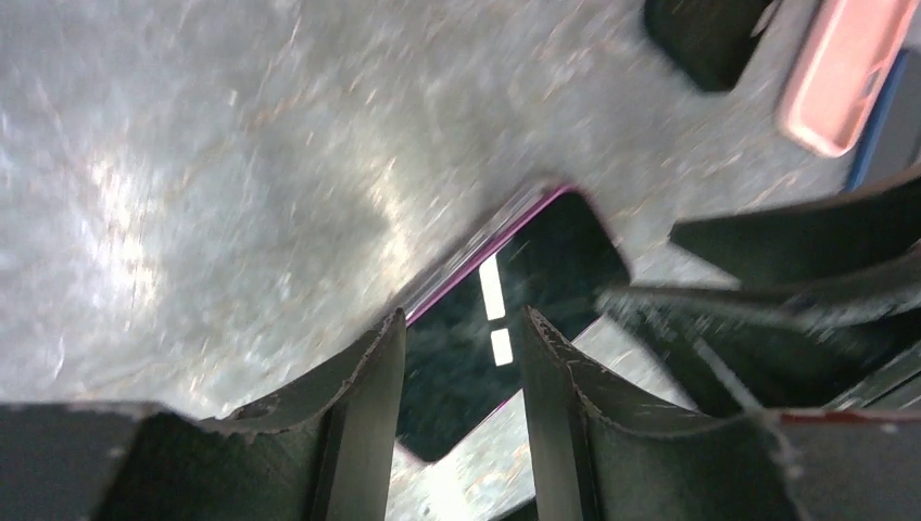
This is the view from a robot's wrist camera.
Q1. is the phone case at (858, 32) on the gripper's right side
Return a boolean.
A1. true

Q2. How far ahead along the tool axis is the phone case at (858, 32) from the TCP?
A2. about 22.8 cm

